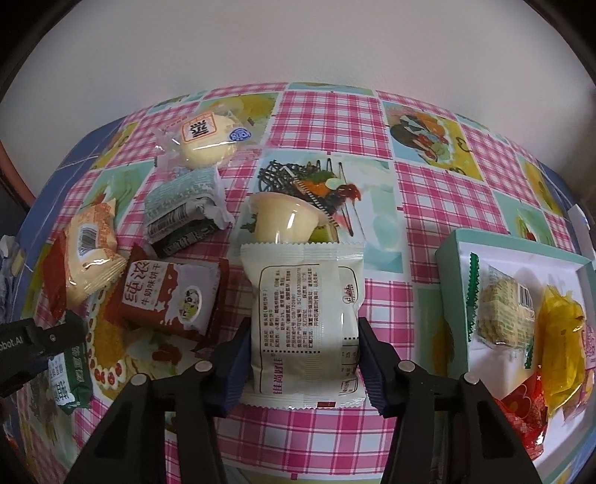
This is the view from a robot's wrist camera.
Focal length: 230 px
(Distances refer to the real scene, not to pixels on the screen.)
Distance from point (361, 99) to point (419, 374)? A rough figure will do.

I'd say 30cm.

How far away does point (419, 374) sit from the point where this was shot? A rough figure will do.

I'd estimate 7cm.

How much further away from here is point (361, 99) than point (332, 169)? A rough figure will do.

Around 5cm, I think.

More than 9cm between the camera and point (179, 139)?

yes

